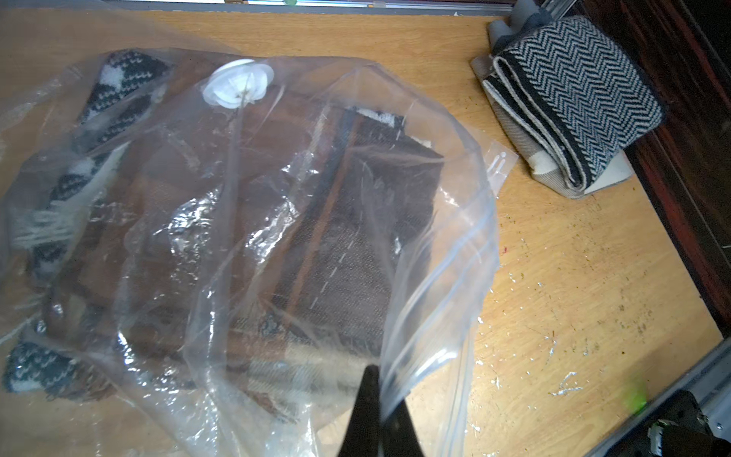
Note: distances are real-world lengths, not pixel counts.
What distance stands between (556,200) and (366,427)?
19.88 inches

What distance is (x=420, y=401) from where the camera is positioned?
1.002 ft

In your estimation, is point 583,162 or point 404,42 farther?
point 404,42

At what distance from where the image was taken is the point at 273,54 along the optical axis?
0.377m

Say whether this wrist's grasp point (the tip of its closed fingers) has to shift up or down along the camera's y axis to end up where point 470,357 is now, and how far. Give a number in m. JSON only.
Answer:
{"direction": "down", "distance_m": 0.106}

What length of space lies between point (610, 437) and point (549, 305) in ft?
0.592

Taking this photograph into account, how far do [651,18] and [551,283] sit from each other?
1.689 feet

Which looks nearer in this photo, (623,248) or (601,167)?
(601,167)

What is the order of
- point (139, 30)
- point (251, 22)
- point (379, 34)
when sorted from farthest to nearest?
point (379, 34)
point (251, 22)
point (139, 30)

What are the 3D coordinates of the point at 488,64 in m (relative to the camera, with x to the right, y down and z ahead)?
(0.211, -0.278, 0.458)

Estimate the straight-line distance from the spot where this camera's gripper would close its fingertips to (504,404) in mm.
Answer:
331

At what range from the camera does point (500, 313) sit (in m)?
0.360

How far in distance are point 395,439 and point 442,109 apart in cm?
44.9

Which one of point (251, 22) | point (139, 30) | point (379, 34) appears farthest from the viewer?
point (379, 34)

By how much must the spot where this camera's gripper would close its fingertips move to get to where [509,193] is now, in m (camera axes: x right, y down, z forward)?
(0.227, -0.105, 0.323)

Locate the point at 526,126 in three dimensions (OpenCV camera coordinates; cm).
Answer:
(24.7, -15.4, 40.6)

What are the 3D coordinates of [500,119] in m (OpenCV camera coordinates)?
(0.225, -0.179, 0.443)

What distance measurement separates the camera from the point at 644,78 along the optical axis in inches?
16.71

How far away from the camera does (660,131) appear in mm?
499

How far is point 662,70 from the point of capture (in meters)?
0.476

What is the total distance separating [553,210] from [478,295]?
0.693 ft

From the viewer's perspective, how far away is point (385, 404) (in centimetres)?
7.5

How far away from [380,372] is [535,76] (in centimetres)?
45.9

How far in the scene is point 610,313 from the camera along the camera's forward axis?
0.412m

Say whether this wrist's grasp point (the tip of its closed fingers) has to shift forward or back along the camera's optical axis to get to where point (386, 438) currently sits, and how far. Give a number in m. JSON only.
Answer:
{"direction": "back", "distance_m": 0.030}

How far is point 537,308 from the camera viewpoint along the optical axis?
0.378 meters

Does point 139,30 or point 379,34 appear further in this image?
point 379,34
